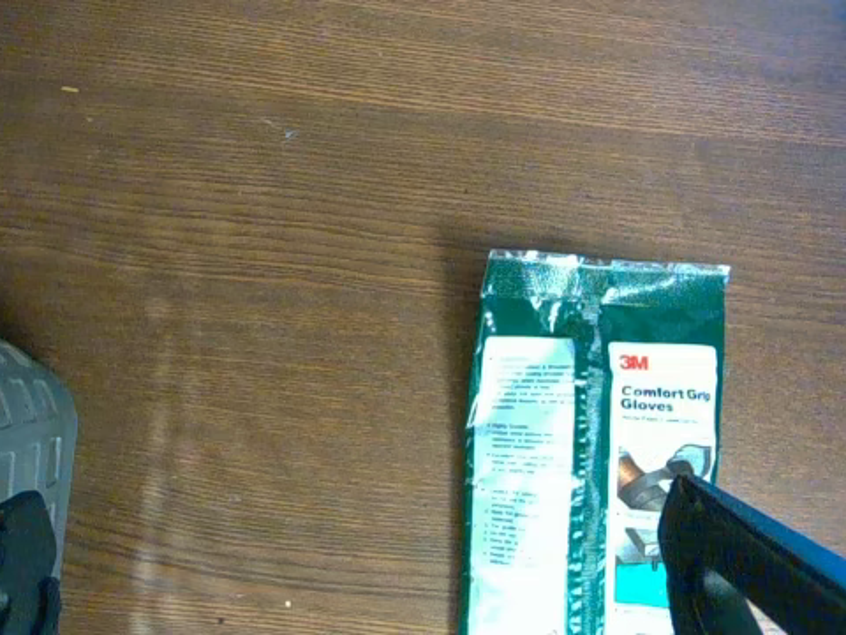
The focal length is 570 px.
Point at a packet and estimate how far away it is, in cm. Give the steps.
Location: (594, 403)
Opposite edges: (468, 441), (716, 457)
Size in the image = sqrt((716 - 468)^2 + (457 - 441)^2) = 249 px
Actual size: about 13.0 cm
Distance = focal length * actual size / size in the image = 570 * 13.0 / 249 = 29.8 cm
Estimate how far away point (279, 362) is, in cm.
31.4
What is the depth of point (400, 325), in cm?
31.4
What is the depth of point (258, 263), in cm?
31.8
